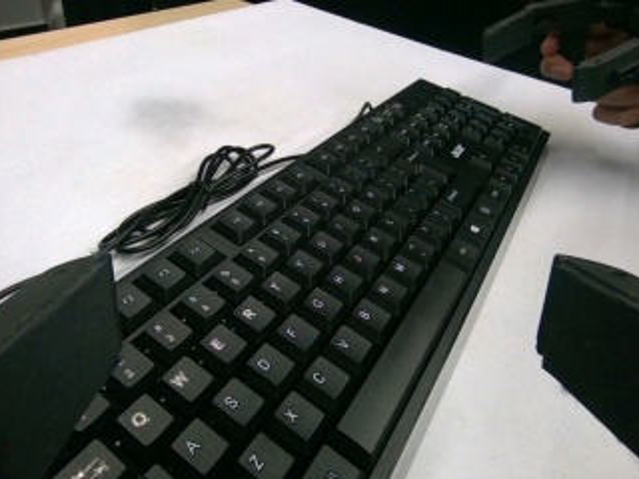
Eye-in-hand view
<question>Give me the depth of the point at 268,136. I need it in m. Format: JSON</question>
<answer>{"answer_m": 0.33}</answer>
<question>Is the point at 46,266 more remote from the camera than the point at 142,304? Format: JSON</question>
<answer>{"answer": true}</answer>
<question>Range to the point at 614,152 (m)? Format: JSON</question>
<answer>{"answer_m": 0.42}</answer>
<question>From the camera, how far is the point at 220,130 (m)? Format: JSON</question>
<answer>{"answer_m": 0.32}</answer>
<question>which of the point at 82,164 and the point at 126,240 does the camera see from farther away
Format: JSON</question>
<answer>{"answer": "point at 82,164"}</answer>
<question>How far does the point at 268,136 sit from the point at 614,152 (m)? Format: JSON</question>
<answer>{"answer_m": 0.32}</answer>
